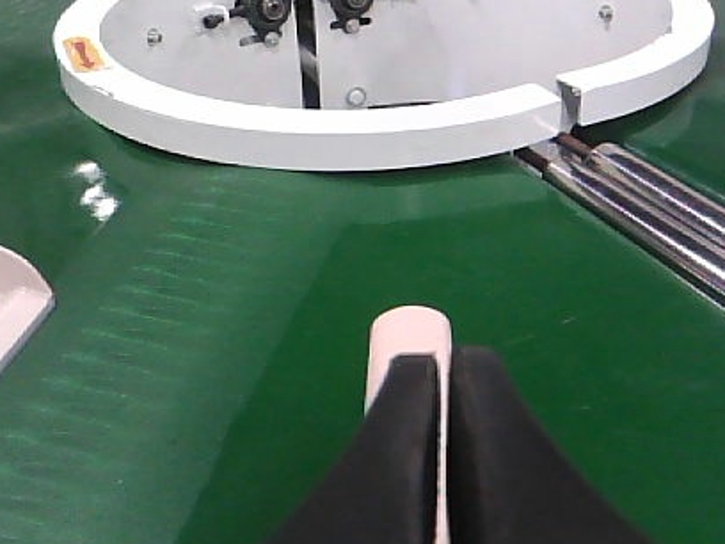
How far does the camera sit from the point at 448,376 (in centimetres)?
10.8

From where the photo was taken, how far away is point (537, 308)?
20.17 inches

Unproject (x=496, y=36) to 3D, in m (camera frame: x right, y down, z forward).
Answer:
(0.172, -0.303, 1.105)

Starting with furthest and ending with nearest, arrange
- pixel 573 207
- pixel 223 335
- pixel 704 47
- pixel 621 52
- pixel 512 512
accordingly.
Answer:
pixel 621 52 > pixel 704 47 > pixel 573 207 > pixel 223 335 > pixel 512 512

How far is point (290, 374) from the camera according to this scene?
47.6 centimetres

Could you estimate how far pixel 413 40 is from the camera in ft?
3.747

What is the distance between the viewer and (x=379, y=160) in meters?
0.640

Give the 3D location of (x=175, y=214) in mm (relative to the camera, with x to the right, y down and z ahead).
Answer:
(-127, -40, 616)

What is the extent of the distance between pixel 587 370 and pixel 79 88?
48.1 cm

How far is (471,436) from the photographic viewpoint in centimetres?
9.6

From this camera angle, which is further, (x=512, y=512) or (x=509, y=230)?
(x=509, y=230)

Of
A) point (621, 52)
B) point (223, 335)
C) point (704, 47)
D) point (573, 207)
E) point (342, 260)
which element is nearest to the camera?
point (223, 335)

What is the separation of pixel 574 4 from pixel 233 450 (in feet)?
2.576

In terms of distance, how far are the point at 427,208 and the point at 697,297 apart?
190mm

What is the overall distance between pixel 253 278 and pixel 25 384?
13.7cm

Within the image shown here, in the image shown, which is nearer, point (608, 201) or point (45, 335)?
point (45, 335)

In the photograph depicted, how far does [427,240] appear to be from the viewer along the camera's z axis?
575mm

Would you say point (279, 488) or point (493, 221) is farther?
point (493, 221)

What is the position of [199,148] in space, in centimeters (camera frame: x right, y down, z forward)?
(-12.1, -9.3, 66.5)

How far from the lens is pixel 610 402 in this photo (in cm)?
44.5

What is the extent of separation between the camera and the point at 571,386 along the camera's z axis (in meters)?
0.456

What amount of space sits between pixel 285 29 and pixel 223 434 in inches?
29.24

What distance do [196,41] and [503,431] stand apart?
975mm
